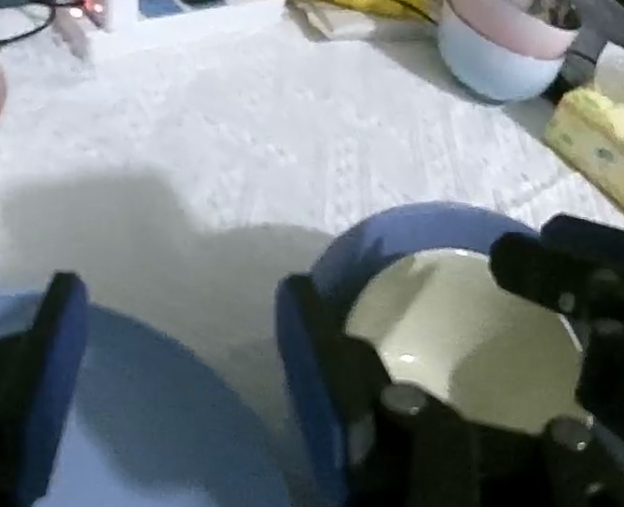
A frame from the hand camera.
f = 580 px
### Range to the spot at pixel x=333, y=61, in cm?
46.1 centimeters

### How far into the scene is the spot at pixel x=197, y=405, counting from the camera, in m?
0.217 meters

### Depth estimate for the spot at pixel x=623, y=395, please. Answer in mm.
96 millimeters

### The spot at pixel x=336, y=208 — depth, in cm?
35.5 centimeters

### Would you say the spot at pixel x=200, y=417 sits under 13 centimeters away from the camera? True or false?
false

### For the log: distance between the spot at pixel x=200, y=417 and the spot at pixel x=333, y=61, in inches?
13.3 inches

